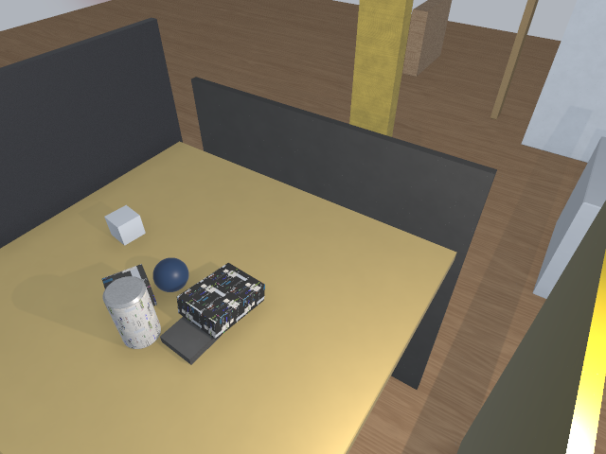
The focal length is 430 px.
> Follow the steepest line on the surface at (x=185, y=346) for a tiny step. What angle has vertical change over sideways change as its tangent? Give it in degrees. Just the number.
0
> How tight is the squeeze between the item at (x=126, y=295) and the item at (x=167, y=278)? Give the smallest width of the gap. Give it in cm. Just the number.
5.0
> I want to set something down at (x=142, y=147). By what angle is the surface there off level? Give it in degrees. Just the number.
90
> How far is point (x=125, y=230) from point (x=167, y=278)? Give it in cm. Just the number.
19.8
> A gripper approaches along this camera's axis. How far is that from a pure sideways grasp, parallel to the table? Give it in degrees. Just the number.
42
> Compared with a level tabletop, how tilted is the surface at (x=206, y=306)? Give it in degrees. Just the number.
9
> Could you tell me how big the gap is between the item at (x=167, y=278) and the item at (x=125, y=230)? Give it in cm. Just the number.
14.3
